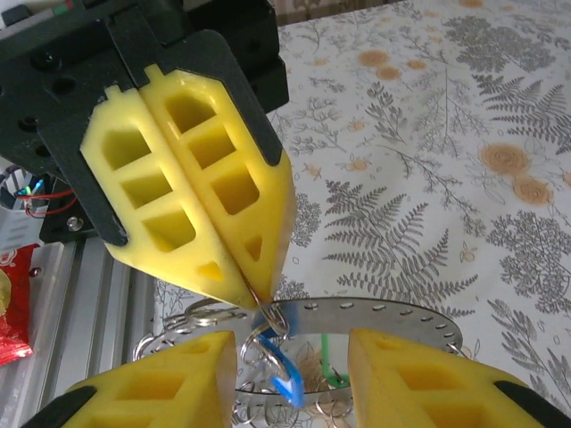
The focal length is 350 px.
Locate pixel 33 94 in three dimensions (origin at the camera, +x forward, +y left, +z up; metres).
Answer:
(0.093, 0.069, 0.032)

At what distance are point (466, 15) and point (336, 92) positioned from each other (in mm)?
250

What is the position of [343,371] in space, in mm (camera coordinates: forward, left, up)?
(221, -36, -101)

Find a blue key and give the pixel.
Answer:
[291, 371]

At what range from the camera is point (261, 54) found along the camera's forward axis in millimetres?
132

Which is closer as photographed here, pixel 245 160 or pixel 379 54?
pixel 245 160

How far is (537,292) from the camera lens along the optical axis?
237mm

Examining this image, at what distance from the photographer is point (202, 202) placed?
0.288 feet

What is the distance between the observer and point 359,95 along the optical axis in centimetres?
39.9

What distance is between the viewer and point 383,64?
17.08 inches

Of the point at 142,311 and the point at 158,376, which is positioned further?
the point at 142,311

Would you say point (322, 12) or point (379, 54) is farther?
point (322, 12)

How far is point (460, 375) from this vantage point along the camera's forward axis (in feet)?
0.214

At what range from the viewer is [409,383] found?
0.233ft

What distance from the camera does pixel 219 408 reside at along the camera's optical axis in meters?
0.075

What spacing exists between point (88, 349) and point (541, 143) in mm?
422

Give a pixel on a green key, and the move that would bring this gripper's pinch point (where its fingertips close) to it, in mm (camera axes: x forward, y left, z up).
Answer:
(335, 380), offset (124, -28, -69)

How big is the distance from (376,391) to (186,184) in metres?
0.063

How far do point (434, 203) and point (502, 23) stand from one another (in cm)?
33.9
